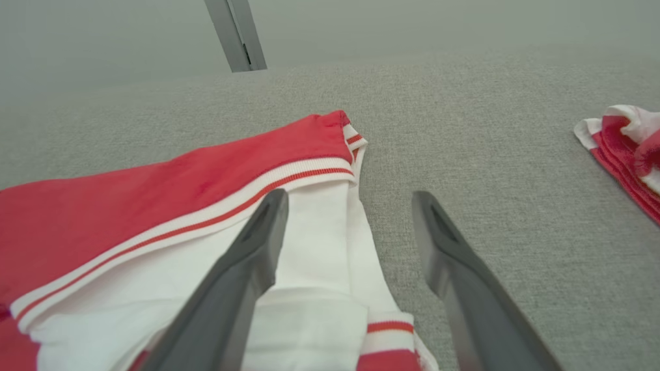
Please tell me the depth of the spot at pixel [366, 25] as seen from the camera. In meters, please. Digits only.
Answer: 0.590
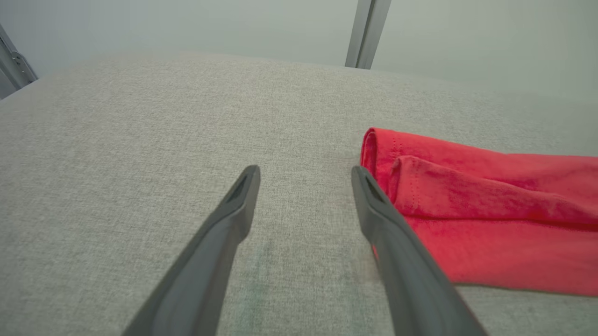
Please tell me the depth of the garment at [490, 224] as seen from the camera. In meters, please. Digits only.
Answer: 0.150
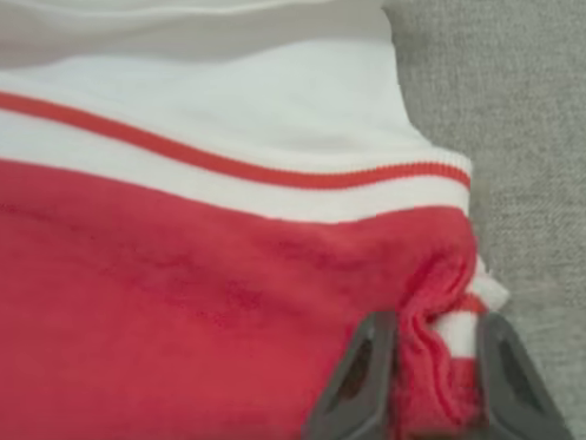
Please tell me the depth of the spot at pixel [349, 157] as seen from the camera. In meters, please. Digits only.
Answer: 0.112
